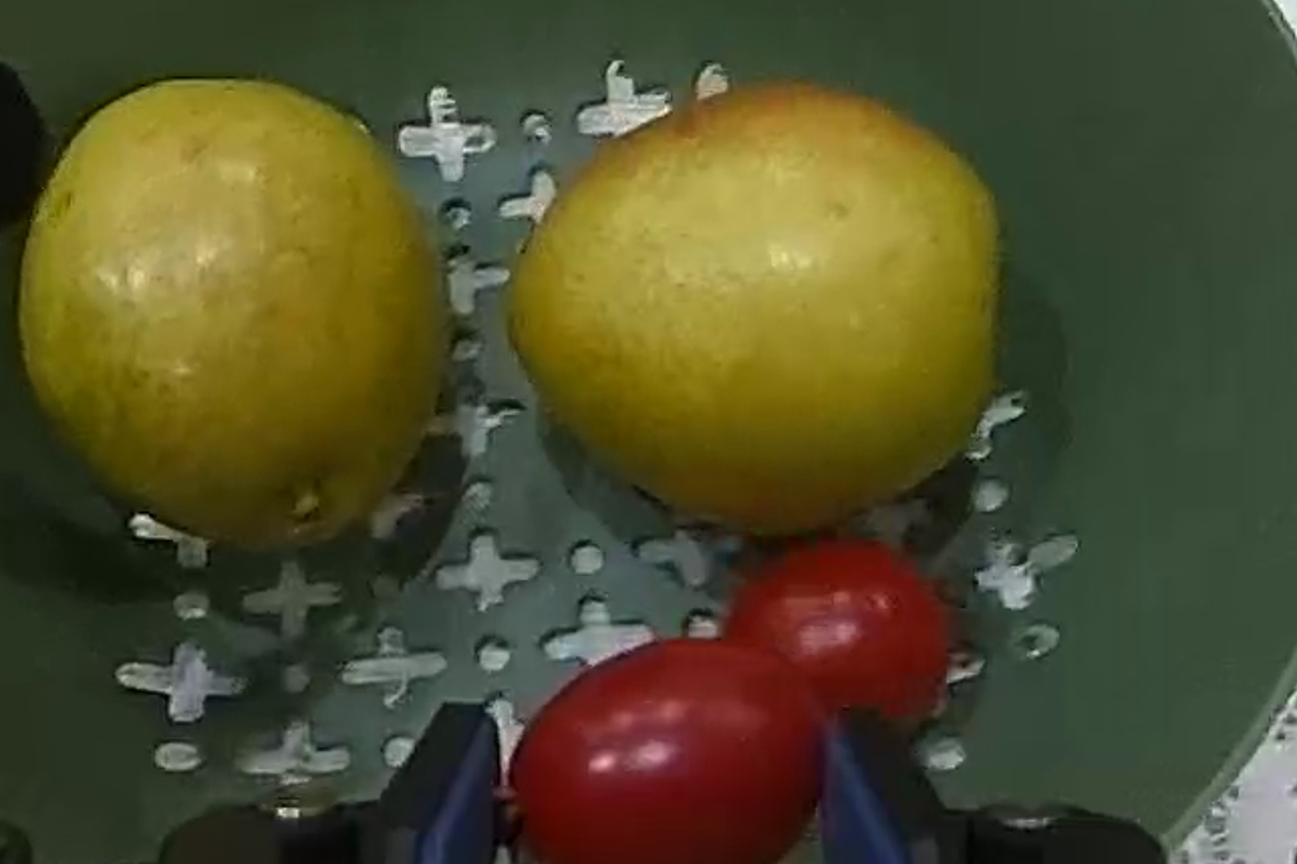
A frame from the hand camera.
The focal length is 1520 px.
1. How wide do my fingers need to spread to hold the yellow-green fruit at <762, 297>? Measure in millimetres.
About 62 millimetres.
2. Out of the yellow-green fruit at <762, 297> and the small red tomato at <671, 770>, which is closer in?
The small red tomato.
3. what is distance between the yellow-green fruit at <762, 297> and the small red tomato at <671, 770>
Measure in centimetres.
About 6.4 centimetres.
